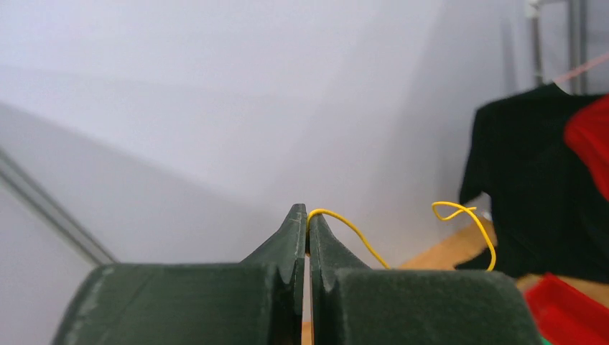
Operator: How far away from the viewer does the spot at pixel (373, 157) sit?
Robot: 29.4 in
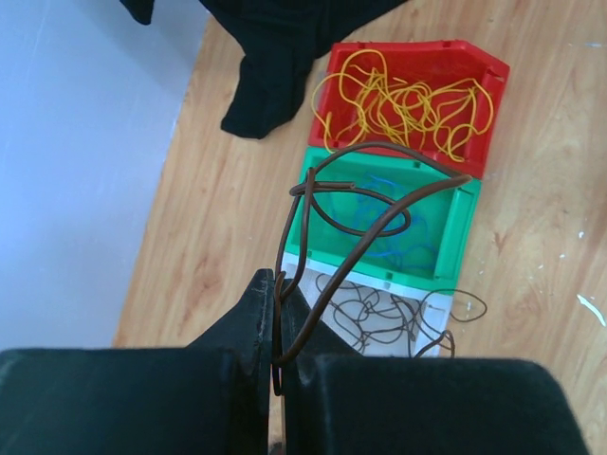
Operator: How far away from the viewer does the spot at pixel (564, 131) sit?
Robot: 16.8 in
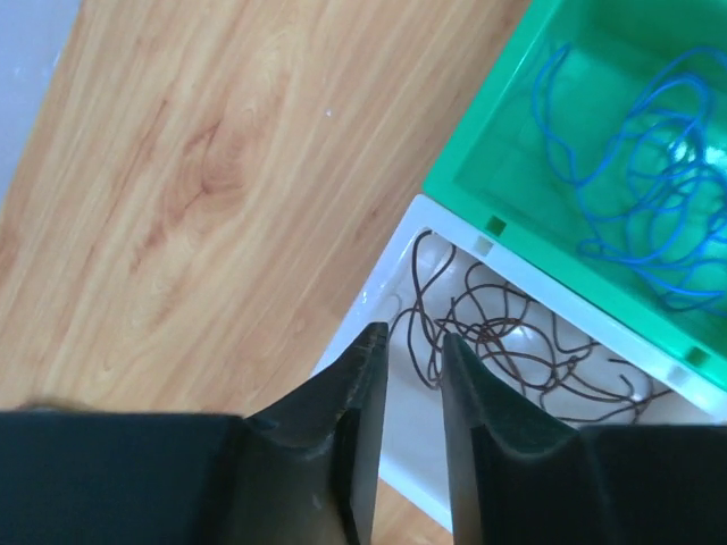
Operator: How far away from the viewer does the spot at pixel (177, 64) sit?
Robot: 13.3 in
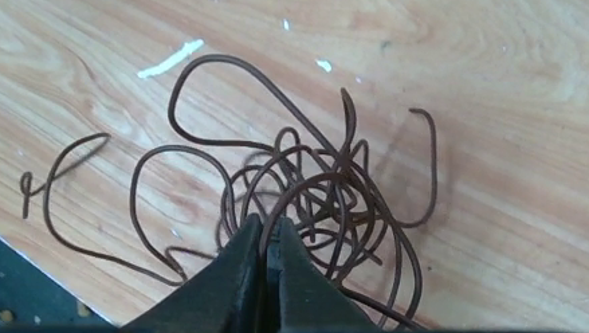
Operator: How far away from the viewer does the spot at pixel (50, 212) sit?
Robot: 10.3 in
